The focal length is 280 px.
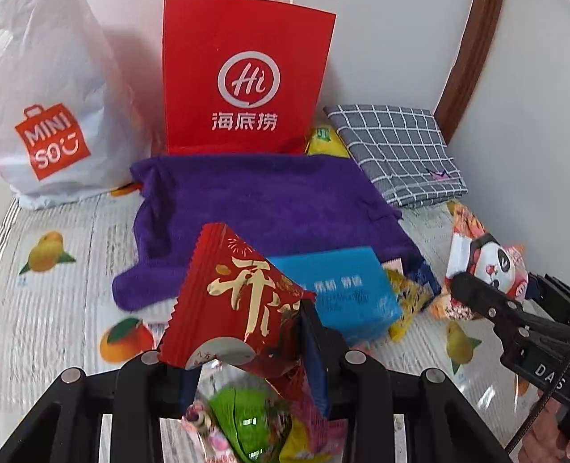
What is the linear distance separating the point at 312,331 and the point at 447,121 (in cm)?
77.9

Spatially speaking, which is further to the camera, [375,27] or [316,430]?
[375,27]

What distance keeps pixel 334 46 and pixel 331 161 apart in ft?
0.75

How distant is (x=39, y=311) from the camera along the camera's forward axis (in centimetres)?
19.9

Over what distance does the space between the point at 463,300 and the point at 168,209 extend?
335mm

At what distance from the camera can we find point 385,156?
19.29 inches

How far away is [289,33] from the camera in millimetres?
291

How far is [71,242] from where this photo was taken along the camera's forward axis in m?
0.27

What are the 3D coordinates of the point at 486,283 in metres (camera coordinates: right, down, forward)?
(0.128, 0.031, 0.136)

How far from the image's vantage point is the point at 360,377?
0.218 feet

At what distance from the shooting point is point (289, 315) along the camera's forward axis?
101 millimetres

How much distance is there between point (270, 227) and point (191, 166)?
5.87 inches

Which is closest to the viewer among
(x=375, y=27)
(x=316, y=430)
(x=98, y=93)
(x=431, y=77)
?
(x=316, y=430)

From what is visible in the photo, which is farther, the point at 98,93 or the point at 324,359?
the point at 98,93

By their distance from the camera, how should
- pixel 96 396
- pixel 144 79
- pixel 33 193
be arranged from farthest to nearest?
pixel 144 79 → pixel 33 193 → pixel 96 396

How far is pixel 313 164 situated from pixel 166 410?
430 mm

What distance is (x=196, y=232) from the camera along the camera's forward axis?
0.33 m

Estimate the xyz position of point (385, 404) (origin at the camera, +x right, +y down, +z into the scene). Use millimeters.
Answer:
(27, 43, 56)

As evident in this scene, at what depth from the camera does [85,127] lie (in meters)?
0.25

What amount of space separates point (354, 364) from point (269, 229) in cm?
28.9

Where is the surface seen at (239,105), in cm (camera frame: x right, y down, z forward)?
(-6.0, -17.6, 35.0)

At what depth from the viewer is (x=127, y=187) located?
1.169 feet

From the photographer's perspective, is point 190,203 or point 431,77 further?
point 431,77
